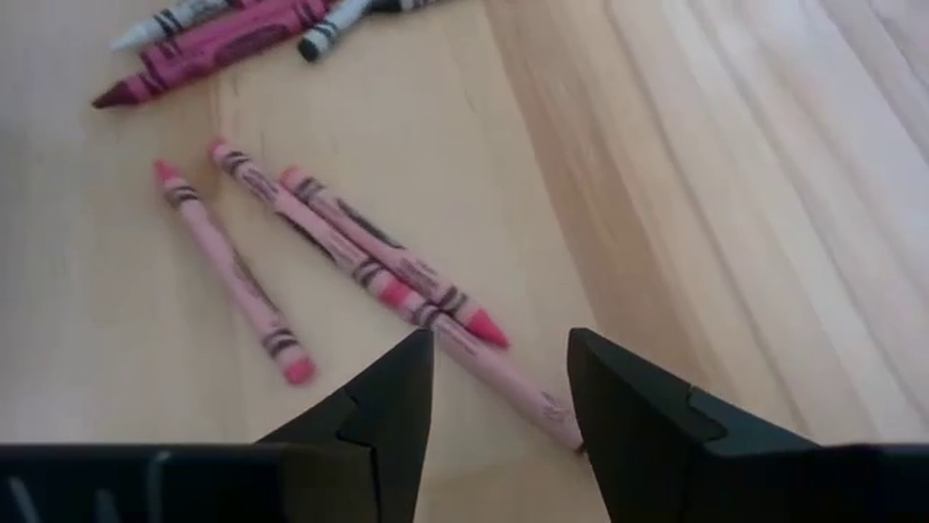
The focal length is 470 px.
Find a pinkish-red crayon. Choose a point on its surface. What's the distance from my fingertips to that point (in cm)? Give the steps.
Where the fingertips would meet: pixel (506, 344), depth ≈ 10.9 cm
Pinkish-red crayon: pixel (243, 38), depth ≈ 17.4 cm
Forward = object depth - fingertip depth = 17.4 - 10.9 = 6.5 cm
Right of the fingertips ≈ -9.2 cm
Down from the fingertips ≈ -10.3 cm
Distance = sqrt(forward^2 + right^2 + down^2) = sqrt(6.5^2 + (-9.2)^2 + (-10.3)^2) = 15.3 cm
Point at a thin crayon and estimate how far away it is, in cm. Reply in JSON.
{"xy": [482, 362], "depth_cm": 14.1}
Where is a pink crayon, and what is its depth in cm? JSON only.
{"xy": [288, 355], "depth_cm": 13.9}
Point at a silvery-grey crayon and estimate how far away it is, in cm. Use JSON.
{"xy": [321, 38], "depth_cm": 17.6}
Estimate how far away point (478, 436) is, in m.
0.137
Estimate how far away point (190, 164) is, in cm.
16.3
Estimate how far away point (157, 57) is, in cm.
17.0
